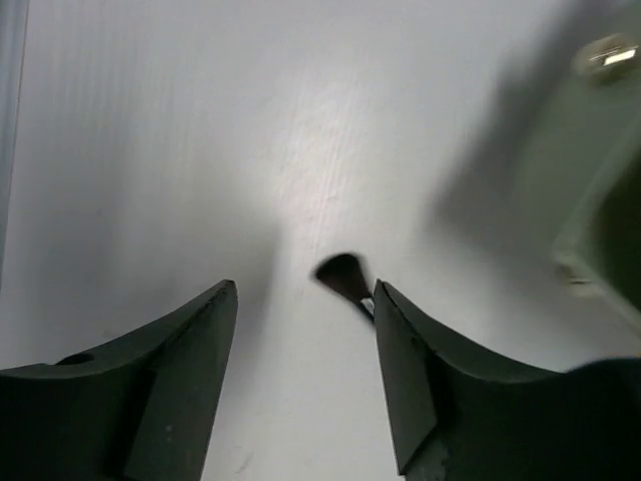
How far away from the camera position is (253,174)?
0.231 metres

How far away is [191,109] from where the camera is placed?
0.710 ft

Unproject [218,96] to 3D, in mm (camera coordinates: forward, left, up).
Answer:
(219, 57, 84)

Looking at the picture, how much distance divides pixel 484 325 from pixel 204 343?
0.794 ft

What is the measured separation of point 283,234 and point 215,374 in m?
0.128

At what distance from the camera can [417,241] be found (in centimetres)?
26.7

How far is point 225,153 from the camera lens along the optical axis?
0.225 meters

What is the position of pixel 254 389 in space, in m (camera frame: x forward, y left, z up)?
(0.250, 0.042, -0.091)

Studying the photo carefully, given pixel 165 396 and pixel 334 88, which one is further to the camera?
pixel 334 88

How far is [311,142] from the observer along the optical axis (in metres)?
0.238

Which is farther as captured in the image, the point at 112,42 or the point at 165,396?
the point at 112,42

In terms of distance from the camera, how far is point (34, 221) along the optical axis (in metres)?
0.203

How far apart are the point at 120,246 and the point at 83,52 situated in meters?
0.101

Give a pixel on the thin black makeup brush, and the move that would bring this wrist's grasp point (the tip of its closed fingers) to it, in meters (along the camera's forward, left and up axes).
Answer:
[341, 273], offset (0.105, -0.019, -0.001)

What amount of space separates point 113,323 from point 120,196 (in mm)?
72

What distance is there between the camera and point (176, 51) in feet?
0.689

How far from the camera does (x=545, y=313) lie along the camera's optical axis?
30.8 cm

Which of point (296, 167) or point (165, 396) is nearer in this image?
point (165, 396)
